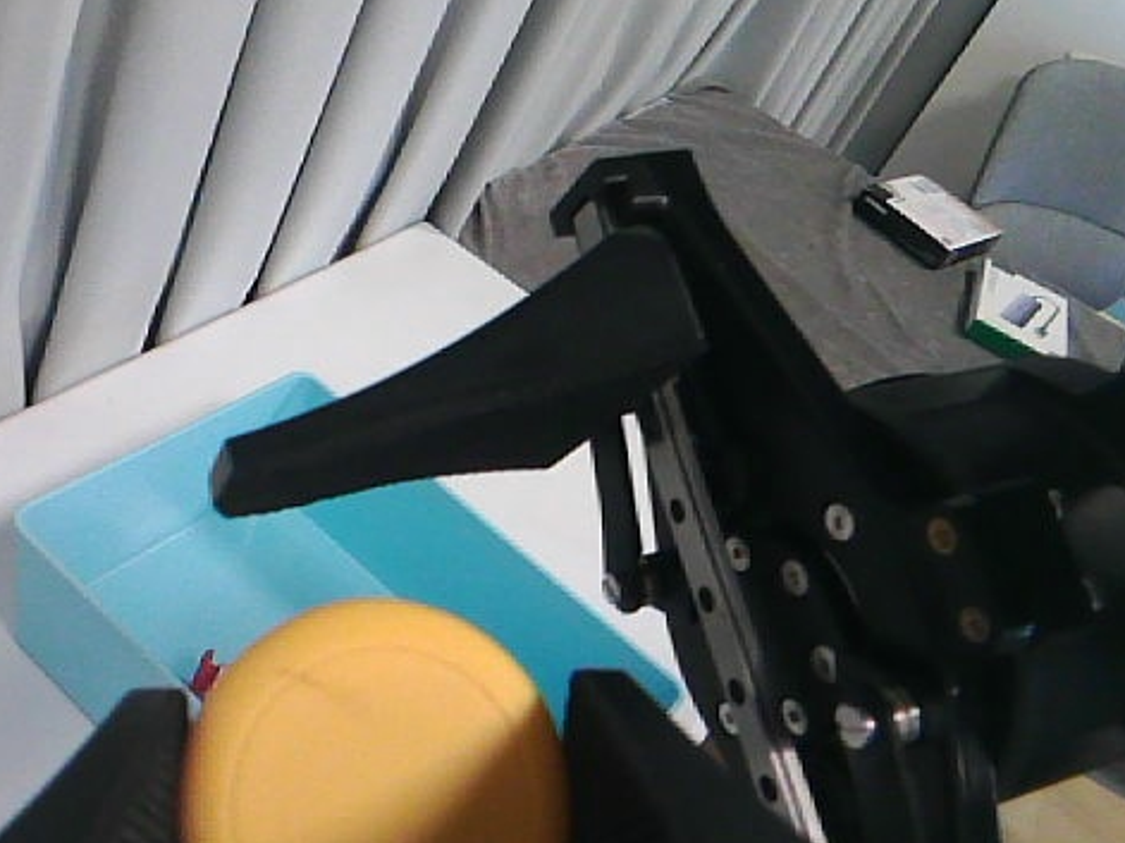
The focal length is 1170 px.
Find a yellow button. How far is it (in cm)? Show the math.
Location: (373, 803)
Edges: (182, 809), (564, 809)
Size in the image = 564 − 182 = 382 px
Actual size ≈ 3.5 cm
Depth = focal length × actual size / size in the image = 1170 × 3.5 / 382 = 10.7 cm
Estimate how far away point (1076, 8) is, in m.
2.111
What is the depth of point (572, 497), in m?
0.936
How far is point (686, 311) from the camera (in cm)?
17.0
